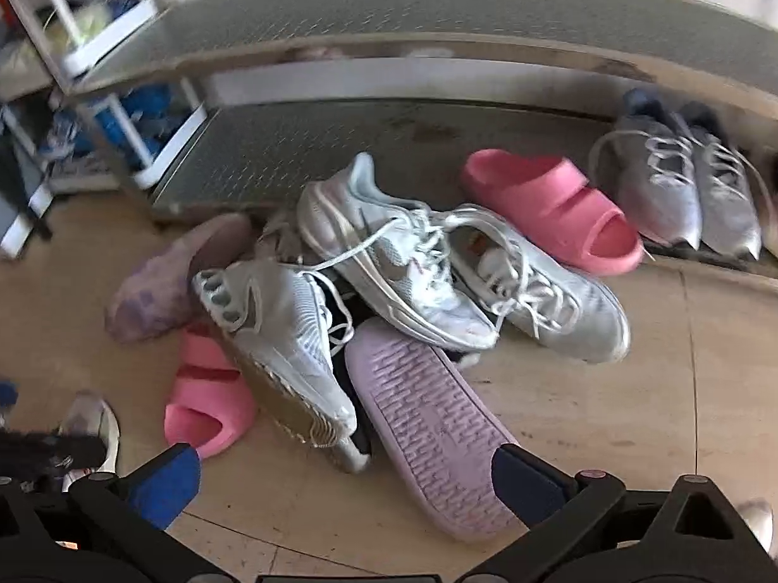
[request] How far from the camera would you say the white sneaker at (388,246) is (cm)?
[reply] 41.8 cm.
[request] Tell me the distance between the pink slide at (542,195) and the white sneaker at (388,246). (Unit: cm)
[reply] 21.3 cm.
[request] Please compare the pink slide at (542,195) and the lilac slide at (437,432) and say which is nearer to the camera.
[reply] The lilac slide.
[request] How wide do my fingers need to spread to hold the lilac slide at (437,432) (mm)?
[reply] 98 mm.
